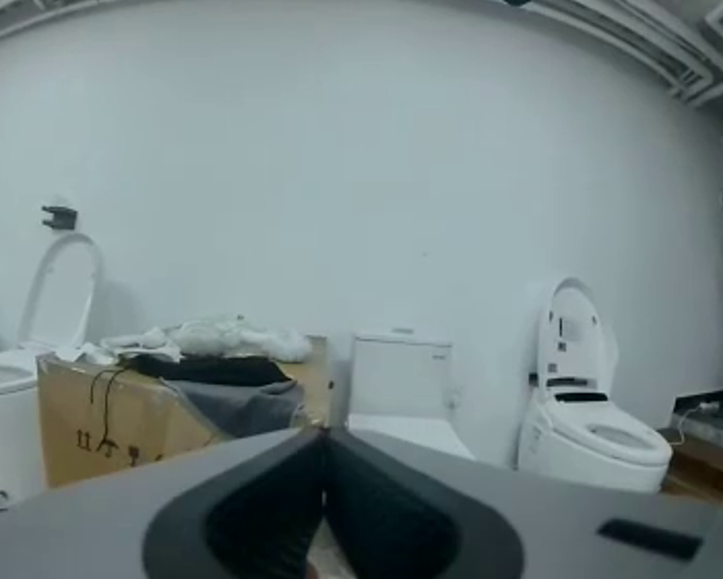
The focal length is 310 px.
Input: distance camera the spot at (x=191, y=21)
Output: 1.187 m
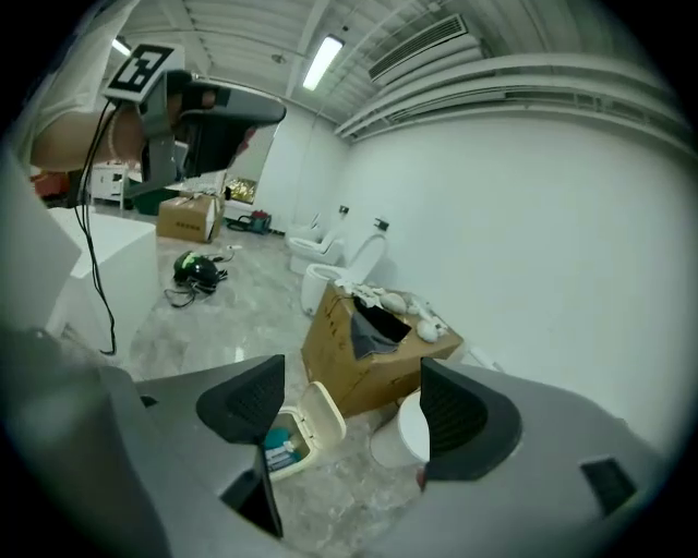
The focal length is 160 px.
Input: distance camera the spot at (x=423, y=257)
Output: 1.333 m
